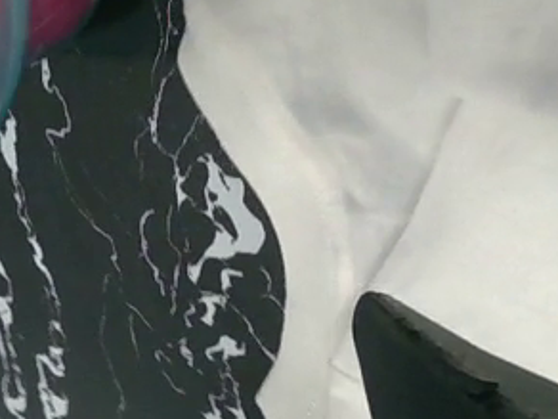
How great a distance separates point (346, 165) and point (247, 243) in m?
0.058

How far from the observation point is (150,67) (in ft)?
0.876

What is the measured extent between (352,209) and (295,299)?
0.151 feet

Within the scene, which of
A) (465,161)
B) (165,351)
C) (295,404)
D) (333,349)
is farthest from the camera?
(165,351)

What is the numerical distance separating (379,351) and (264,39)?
117 millimetres

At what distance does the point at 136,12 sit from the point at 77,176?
0.281 ft

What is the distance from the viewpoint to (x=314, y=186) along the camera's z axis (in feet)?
0.790

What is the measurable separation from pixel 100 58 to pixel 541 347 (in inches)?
7.11

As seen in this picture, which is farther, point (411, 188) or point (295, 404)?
point (295, 404)

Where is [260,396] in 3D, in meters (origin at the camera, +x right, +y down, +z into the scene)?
(-0.008, 0.074, 0.298)

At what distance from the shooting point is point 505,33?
19.6 centimetres

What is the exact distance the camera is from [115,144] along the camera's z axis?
293mm

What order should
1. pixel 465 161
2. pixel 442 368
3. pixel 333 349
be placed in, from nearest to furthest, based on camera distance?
1. pixel 442 368
2. pixel 465 161
3. pixel 333 349

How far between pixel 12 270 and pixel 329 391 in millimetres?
189

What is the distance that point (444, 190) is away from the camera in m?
0.221

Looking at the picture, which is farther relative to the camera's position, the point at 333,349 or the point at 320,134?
the point at 333,349

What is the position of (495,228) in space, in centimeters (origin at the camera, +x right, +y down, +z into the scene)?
(5.9, 0.5, 21.7)

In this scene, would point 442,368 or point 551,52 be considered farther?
point 551,52

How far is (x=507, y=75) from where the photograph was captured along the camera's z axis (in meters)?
0.200

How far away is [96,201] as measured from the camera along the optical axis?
0.314 m

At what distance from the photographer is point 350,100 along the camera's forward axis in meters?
0.224

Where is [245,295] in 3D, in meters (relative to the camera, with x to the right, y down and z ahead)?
(-0.013, 0.033, 0.288)

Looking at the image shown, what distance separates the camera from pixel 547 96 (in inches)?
7.78
